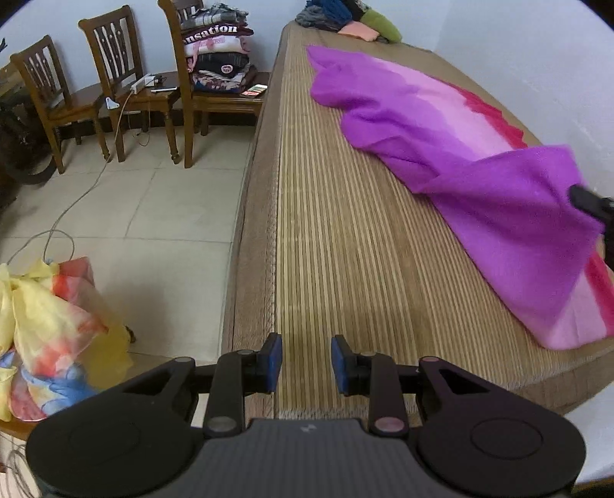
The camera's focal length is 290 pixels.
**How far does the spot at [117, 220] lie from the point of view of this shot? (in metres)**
about 1.129 metres

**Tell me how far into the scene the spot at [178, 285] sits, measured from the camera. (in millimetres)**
about 1004 millimetres

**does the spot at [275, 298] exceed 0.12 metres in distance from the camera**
yes

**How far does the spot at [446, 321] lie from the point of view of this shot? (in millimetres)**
about 215 millimetres

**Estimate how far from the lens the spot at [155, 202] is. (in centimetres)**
about 121.2 centimetres

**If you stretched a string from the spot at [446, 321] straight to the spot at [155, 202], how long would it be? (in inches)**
about 52.9 inches

